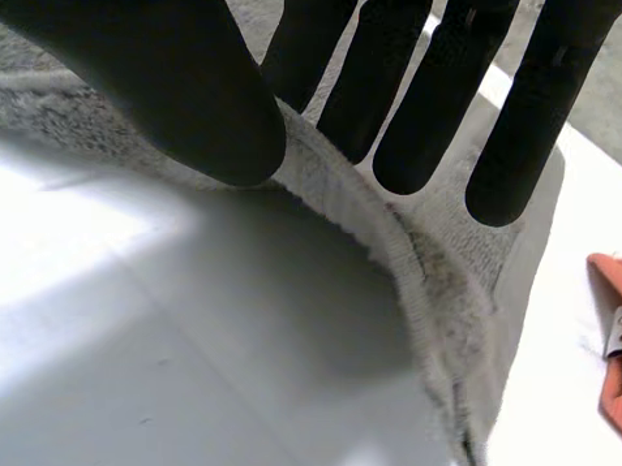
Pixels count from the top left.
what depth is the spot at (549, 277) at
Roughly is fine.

266 millimetres

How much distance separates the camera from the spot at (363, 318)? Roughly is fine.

174 millimetres

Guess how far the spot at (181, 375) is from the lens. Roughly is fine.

139 millimetres

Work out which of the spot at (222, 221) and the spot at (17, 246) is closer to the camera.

the spot at (17, 246)

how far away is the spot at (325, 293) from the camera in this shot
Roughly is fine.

173 millimetres

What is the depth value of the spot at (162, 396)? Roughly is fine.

133 millimetres

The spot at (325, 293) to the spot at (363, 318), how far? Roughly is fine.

15 millimetres

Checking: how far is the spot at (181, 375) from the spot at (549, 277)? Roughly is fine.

205 millimetres

